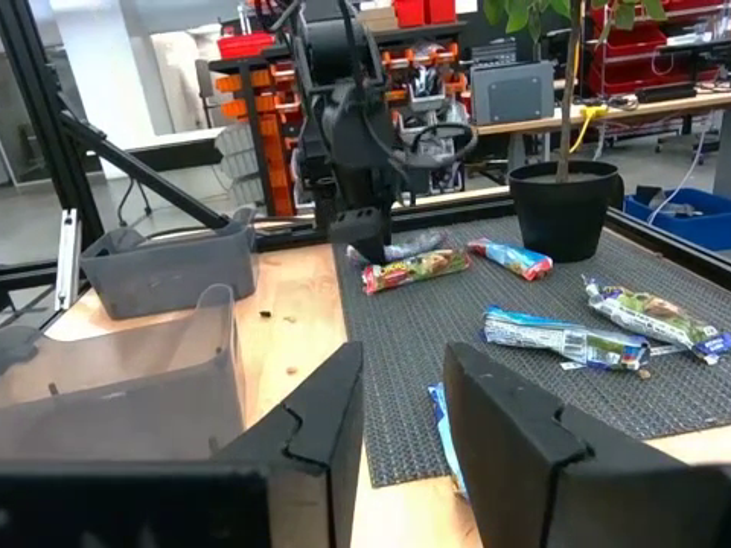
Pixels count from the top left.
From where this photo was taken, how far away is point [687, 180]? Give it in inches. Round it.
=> approximately 137 in
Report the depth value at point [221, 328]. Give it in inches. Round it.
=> approximately 17 in
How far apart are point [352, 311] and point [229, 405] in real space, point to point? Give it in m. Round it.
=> approximately 0.23 m
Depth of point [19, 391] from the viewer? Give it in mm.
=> approximately 400 mm
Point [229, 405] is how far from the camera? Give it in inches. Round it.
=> approximately 13 in
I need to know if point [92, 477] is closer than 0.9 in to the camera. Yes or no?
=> no
